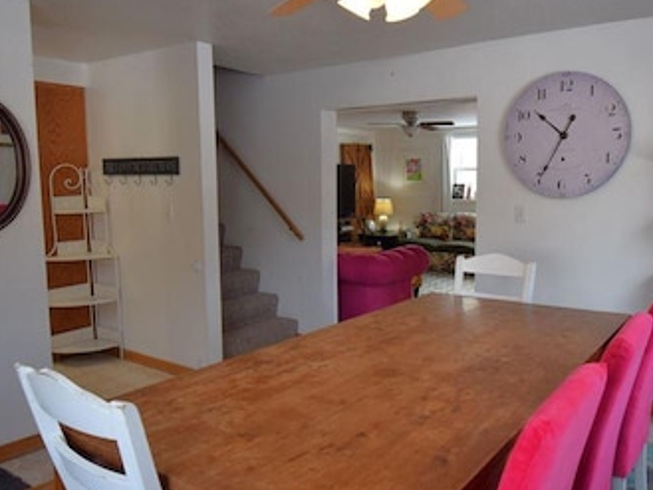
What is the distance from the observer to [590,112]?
126 inches

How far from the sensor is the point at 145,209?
4.34m

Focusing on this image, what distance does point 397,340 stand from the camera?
2.05 metres

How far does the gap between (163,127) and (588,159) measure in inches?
112

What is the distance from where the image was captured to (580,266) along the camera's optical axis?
3325 mm

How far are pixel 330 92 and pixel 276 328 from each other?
1.96 m

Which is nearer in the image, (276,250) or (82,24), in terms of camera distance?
(82,24)

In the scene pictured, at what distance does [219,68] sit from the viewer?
5.02 meters

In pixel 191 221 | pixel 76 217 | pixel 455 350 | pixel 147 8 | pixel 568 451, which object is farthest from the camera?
pixel 76 217

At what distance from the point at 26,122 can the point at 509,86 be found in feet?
9.07

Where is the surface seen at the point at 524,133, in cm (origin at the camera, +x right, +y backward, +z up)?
(127, -347, 70)

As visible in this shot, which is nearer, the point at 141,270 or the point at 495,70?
the point at 495,70

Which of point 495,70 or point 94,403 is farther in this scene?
point 495,70

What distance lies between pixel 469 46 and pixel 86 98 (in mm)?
2966

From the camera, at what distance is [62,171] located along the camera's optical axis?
4587mm

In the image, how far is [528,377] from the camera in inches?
63.3

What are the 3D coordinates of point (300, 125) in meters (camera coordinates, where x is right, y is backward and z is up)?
(-0.19, -4.71, 0.98)

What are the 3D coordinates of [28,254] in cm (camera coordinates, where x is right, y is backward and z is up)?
(-154, -319, -5)

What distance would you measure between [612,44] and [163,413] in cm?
307

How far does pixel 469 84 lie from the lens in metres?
3.72

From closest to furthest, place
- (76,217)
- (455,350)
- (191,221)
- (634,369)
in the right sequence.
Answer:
1. (634,369)
2. (455,350)
3. (191,221)
4. (76,217)

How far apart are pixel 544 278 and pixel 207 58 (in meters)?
2.63

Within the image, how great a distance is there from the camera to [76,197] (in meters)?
4.64
